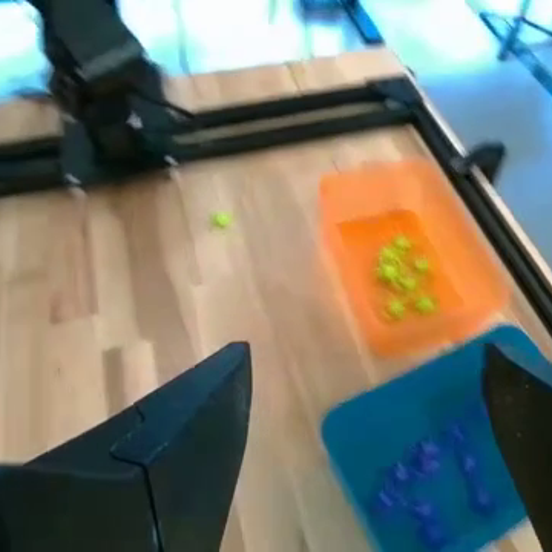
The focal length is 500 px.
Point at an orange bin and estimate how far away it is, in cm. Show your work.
Position in the image: (387, 200)
Edges: (375, 164), (446, 340)
Apparent size = √((446 − 375)² + (340 − 164)²) = 190 px
Physical size ≈ 19.6 cm
Depth = focal length × physical size / apparent size = 500 × 19.6 / 190 = 51.6 cm
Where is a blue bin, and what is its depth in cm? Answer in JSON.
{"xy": [373, 428], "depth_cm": 41.2}
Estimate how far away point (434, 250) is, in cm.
53.0
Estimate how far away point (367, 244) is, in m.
0.532
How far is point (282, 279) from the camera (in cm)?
50.2
